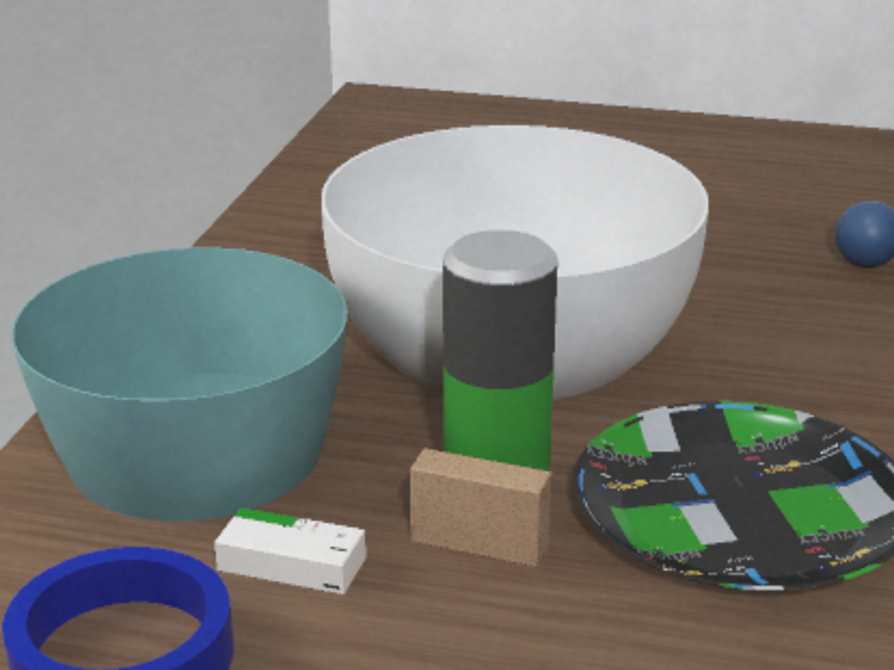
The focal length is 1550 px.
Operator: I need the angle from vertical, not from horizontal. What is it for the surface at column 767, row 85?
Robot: 0°
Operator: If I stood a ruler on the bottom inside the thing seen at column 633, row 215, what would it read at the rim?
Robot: 8.5 cm
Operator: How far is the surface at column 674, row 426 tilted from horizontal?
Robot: 27°
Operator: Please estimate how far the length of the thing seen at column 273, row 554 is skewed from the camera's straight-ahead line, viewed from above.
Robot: 72°
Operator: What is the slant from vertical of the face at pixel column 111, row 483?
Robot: 15°
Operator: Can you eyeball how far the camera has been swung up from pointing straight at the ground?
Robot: 62°
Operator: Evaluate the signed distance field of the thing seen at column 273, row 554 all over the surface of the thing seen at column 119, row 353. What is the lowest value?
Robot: 1.5 cm
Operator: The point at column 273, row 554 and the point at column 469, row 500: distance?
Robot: 9.4 cm
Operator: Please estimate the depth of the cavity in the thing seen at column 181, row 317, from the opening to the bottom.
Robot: 7.0 cm
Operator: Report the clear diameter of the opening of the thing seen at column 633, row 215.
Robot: 21.4 cm
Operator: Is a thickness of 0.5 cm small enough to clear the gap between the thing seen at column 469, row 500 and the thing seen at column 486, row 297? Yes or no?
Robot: yes
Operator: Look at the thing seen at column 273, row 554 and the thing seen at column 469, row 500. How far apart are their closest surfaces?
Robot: 2.5 cm
